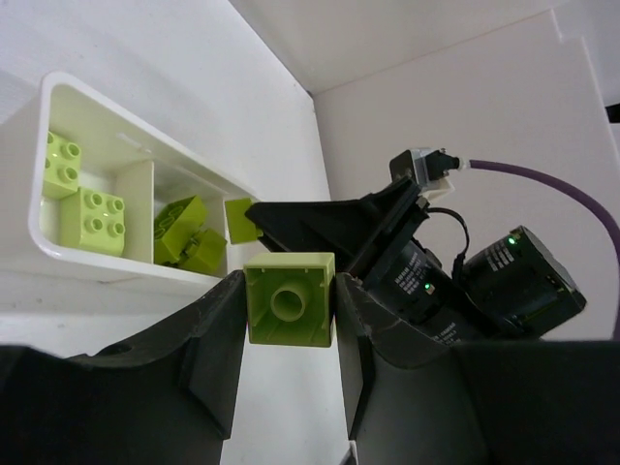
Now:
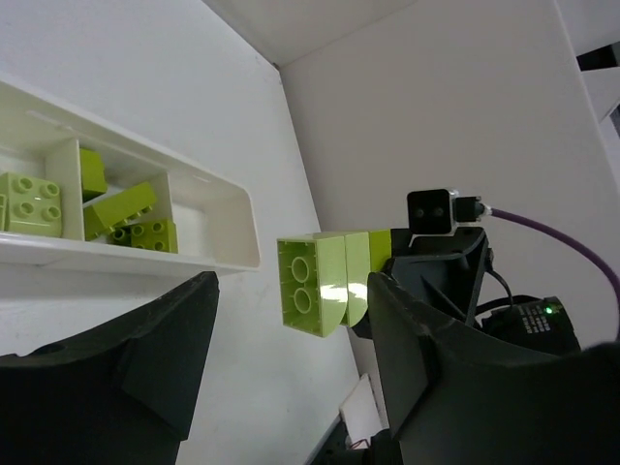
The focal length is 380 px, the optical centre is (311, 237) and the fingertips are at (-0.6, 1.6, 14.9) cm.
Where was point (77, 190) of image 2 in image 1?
[149, 212]
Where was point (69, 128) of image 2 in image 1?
[148, 150]
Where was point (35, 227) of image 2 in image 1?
[101, 243]
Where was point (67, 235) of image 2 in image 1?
[132, 255]
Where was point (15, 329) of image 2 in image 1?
[75, 345]
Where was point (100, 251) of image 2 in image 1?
[156, 271]
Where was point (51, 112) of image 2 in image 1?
[138, 136]
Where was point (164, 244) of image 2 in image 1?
[212, 266]
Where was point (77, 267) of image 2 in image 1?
[133, 285]
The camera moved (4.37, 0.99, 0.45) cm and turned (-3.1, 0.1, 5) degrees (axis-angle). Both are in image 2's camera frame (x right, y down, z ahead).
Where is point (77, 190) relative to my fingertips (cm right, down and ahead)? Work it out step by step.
In image 1: (149, 212)
Lens distortion: small
With the camera's turn undone = (149, 212) rotated by (3.1, -0.1, -5) degrees = (145, 206)
Disparity in x = 145 − 77 = 68 px
Pixels from centre = 145 − 311 = -166 px
Depth = (focal length × move right − pixels from centre × move ahead) ÷ disparity = (380 × 4.37 − (-166) × 0.45) ÷ 68 = (1660.6 − (-74.7)) ÷ 68 = 1735.3 ÷ 68 = 25.5 cm
Right of the camera ≈ -16.0 cm
Down from the camera ≈ -3.2 cm
From the fingertips = (right, down, depth) − fingertips = (-16.0, -3.2, 25.5) − (-0.6, 1.6, 14.9) = (-15.4, -4.8, 10.6) cm
Is that point where the fingertips would close? no
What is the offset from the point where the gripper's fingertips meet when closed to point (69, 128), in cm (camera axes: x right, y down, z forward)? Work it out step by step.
In image 1: (148, 150)
Lens distortion: small
With the camera's turn undone = (148, 150) rotated by (3.1, -0.1, -5) degrees = (137, 143)
Disparity in x = 137 − 69 = 68 px
Pixels from centre = 137 − 311 = -174 px
Depth = (focal length × move right − pixels from centre × move ahead) ÷ disparity = (380 × 4.37 − (-174) × 0.45) ÷ 68 = (1660.6 − (-78.3)) ÷ 68 = 1738.9 ÷ 68 = 25.6 cm
Right of the camera ≈ -16.6 cm
Down from the camera ≈ -7.5 cm
From the fingertips = (right, down, depth) − fingertips = (-16.6, -7.5, 25.6) − (-0.6, 1.6, 14.9) = (-16.0, -9.1, 10.7) cm
Is that point where the fingertips would close? no
